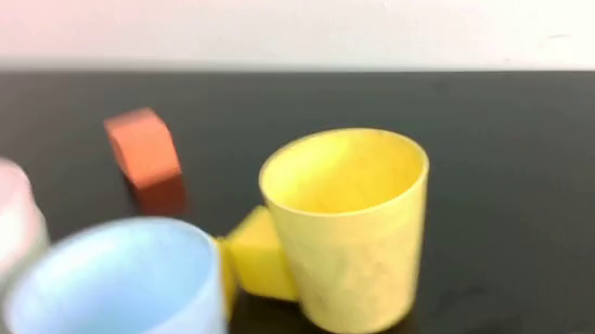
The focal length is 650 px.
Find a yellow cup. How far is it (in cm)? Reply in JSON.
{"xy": [345, 189], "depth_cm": 33.6}
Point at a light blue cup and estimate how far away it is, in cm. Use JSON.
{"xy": [116, 316], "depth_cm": 27.7}
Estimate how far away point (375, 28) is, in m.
0.591
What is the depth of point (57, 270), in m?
0.262
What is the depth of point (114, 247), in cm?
27.2
